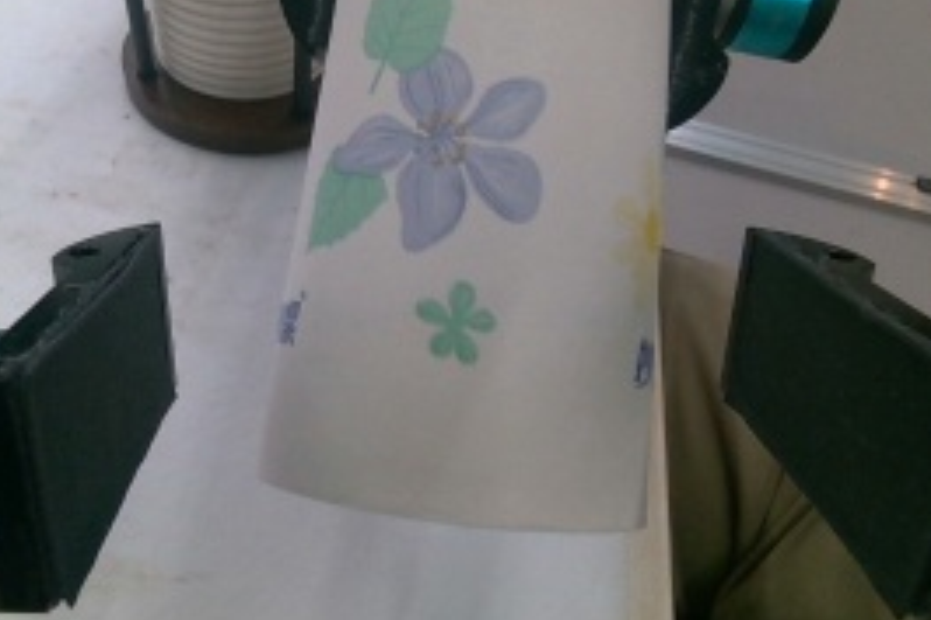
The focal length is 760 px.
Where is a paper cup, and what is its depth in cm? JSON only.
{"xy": [467, 376], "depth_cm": 8.5}
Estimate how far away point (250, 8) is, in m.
0.267
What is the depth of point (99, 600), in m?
0.190
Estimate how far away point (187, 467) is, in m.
0.214
